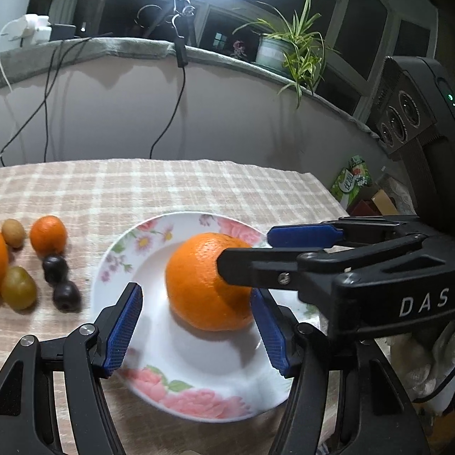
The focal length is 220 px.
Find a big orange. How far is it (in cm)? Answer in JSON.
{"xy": [200, 295], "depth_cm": 12.5}
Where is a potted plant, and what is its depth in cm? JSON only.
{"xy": [296, 61], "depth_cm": 30.7}
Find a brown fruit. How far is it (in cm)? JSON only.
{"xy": [13, 232], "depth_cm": 15.1}
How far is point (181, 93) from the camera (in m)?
0.391
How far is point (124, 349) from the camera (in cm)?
8.3
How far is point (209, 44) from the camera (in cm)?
83.6
